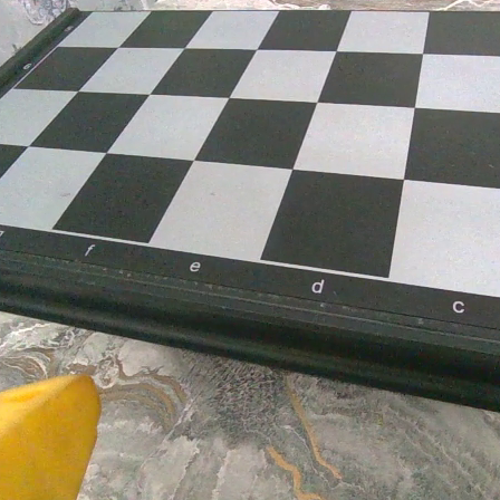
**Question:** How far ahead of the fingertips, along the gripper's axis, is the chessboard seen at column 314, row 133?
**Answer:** Approx. 10.1 cm.

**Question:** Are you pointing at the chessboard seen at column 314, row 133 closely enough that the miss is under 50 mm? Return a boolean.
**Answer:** True

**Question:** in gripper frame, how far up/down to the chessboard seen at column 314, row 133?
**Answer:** Up by 3.4 cm.

